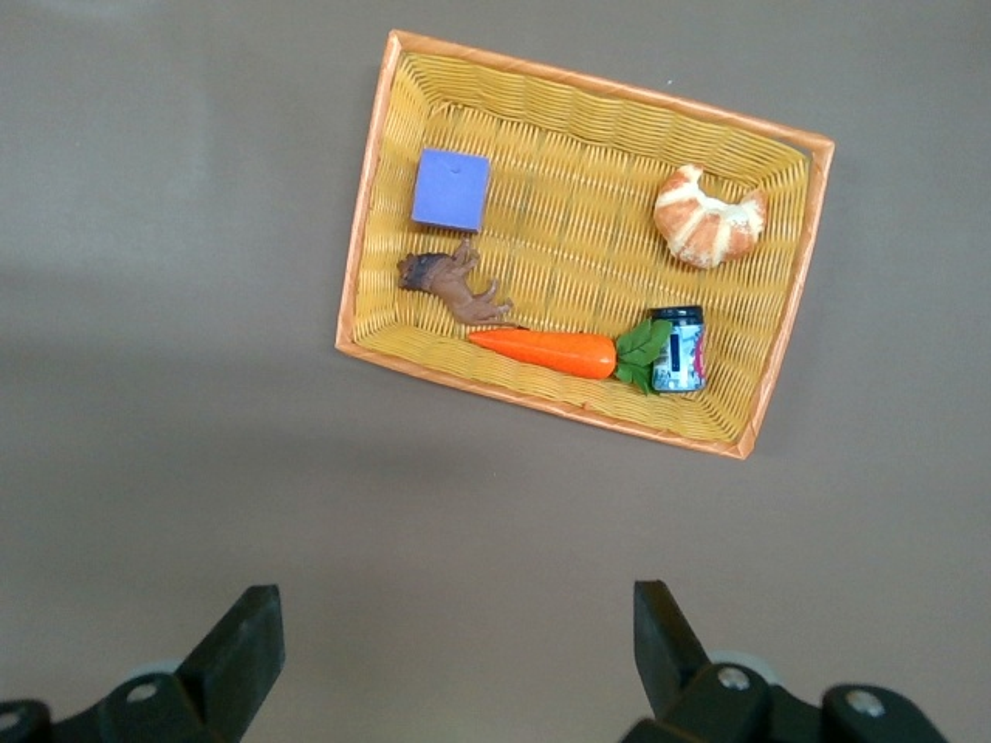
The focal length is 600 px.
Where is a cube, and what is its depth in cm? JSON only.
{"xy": [452, 178], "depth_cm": 52.0}
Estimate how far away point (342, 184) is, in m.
0.592
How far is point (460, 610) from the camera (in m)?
0.632
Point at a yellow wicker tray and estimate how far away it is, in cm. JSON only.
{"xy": [582, 147], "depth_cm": 56.7}
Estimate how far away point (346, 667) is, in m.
0.648
